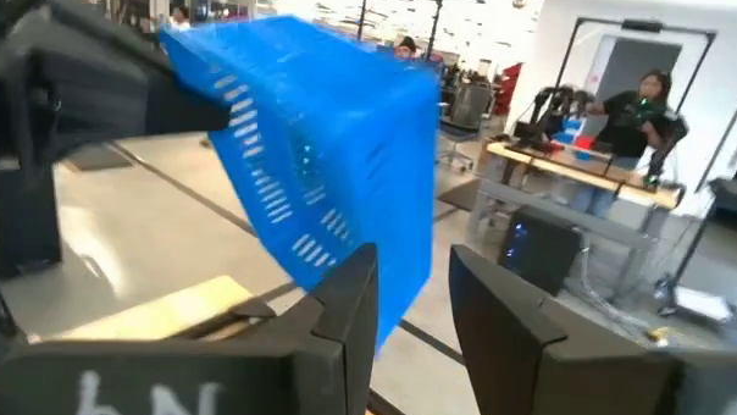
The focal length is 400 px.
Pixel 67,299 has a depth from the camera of 67.6 in.
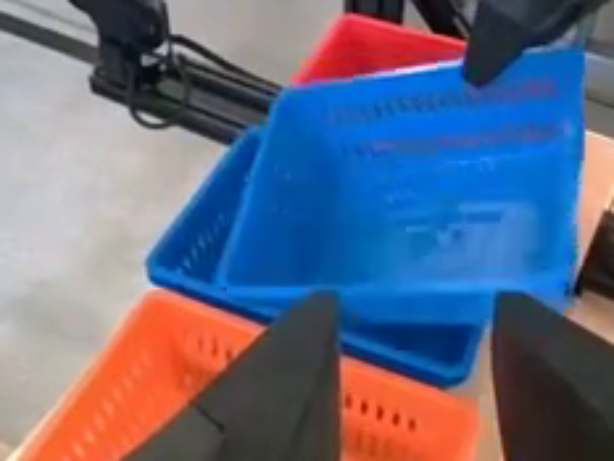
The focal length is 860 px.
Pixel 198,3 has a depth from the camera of 89.7 in.
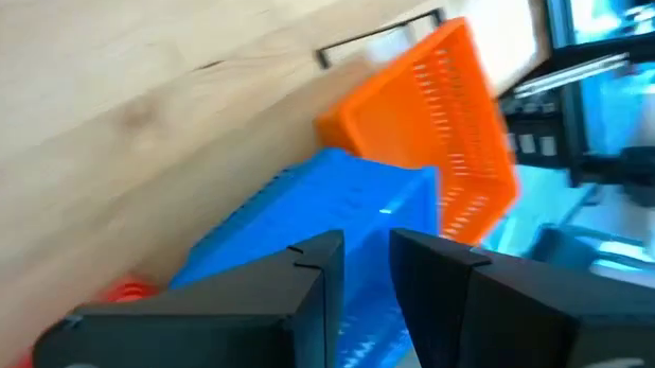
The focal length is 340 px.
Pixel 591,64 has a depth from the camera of 22.0 in.
